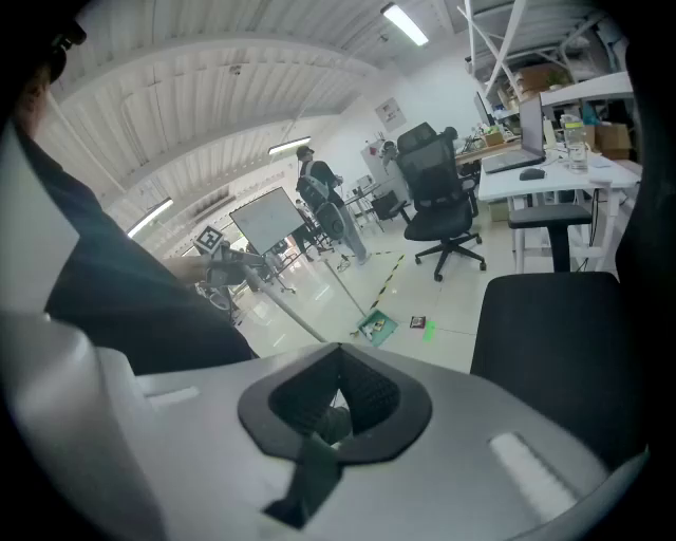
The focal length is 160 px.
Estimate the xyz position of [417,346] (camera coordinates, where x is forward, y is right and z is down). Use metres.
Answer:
(0.874, 0.471, 0.489)

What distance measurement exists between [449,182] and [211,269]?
1.549 meters

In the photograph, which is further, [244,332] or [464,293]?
[244,332]

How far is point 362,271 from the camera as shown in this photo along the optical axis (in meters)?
2.023

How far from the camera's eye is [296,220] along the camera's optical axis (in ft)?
9.878

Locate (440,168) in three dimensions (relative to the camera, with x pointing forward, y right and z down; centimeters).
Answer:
(104.0, 79.8, -79.0)

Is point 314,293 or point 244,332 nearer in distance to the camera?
point 314,293

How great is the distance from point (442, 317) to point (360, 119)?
405.4cm

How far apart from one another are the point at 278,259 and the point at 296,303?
6.546 feet

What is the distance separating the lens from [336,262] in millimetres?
2752

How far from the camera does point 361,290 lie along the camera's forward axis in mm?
1703

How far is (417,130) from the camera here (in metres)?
0.987

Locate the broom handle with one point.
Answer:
[286,310]

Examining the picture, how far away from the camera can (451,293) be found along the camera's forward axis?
1.020m

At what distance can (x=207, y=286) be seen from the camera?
1.078ft

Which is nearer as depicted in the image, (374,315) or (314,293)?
(374,315)

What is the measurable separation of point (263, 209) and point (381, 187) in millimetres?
2425

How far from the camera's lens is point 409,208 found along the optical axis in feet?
9.792
